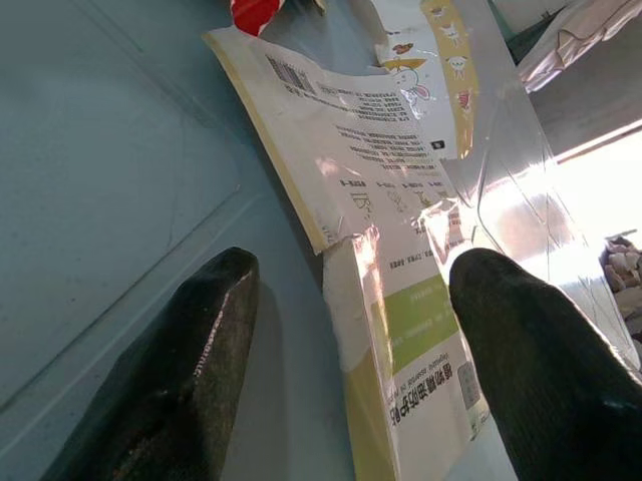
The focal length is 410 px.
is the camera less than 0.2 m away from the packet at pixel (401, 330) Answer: Yes.
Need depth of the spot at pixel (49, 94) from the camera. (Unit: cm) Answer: Around 9.4 cm.
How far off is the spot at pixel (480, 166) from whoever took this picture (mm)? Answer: Around 292 mm.
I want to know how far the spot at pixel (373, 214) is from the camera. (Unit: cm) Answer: Around 12.9 cm.
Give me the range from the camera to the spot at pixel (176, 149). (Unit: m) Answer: Around 0.108 m.
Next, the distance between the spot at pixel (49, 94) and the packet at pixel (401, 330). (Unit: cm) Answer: Around 10.6 cm.
